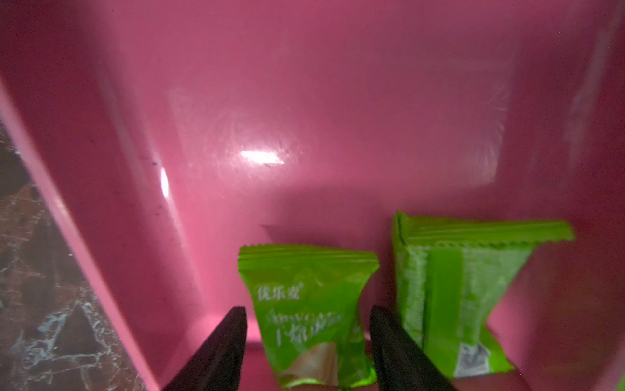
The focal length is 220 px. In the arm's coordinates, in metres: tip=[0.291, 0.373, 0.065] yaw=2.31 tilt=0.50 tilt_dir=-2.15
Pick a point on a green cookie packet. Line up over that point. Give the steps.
Green cookie packet: at (304, 304)
Going straight down, the gripper lands at: (308, 317)
Offset right in the image: about 0.000 m
Offset up in the image: about 0.012 m
Image right, in the arm's axes = (cos(yaw), sin(yaw)) = (cos(2.31), sin(2.31)) = (-0.674, 0.739)
Image up, in the arm's axes = (-sin(yaw), cos(yaw)) = (-0.739, -0.674)
Move = offset right * image right + offset up * image up = 0.000 * (-0.674, 0.739) + 0.012 * (-0.739, -0.674) = (-0.009, -0.008) m
Target = tip + move = (0.291, 0.373) + (-0.009, -0.008) = (0.282, 0.365) m
Length of the move = sqrt((-0.009)^2 + (-0.008)^2) = 0.012 m
Lined up to begin with (within 0.02 m)? 0.012 < 0.02, so yes
